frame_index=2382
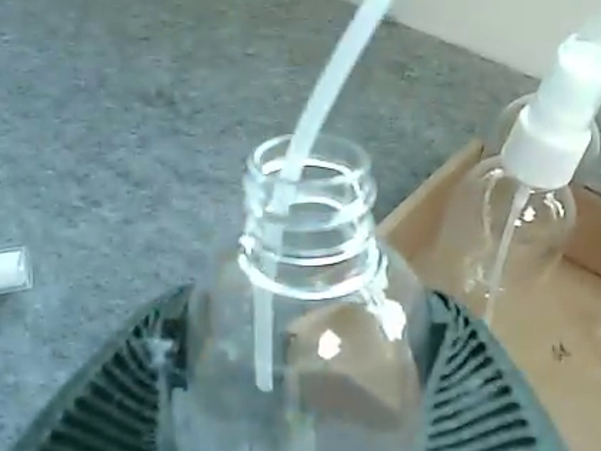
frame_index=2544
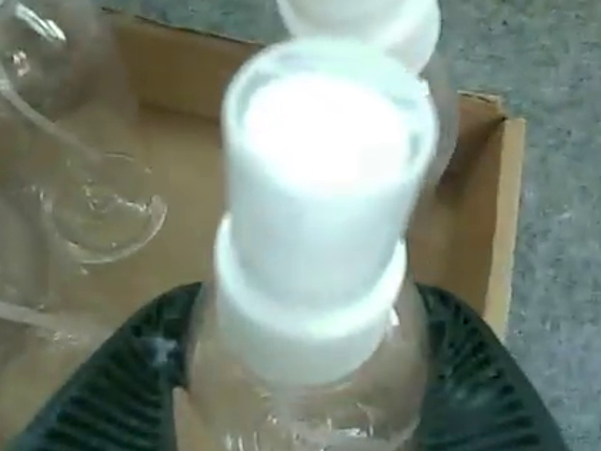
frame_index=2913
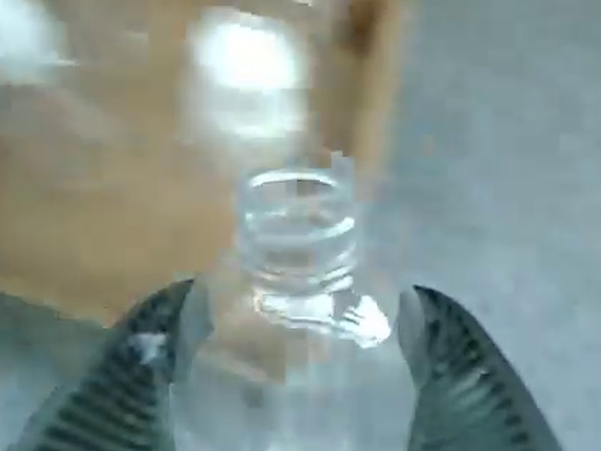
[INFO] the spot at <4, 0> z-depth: 6.2 inches
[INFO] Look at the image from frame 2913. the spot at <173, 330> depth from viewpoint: 4.2 inches
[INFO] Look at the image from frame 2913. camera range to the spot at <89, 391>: 3.7 inches
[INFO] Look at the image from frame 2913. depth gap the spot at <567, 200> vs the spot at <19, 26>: 4.8 inches
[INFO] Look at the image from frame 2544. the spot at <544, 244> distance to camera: 8.0 inches
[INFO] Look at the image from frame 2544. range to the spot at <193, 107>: 8.4 inches
